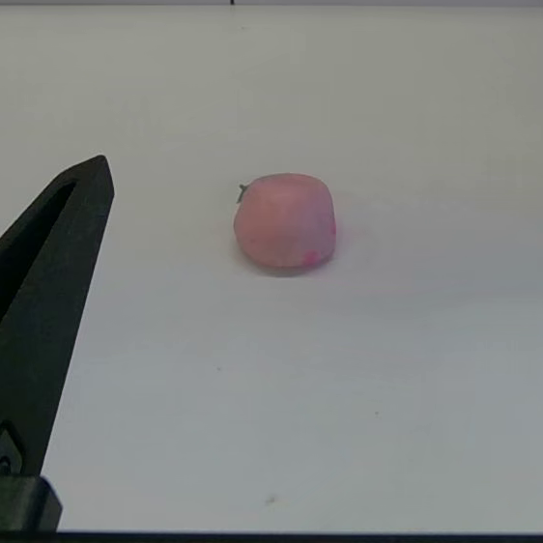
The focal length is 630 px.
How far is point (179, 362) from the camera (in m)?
0.348
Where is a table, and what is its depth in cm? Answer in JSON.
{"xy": [406, 389], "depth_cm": 33.3}
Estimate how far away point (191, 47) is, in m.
0.622
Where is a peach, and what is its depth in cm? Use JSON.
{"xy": [284, 221], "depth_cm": 38.1}
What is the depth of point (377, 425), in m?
0.318
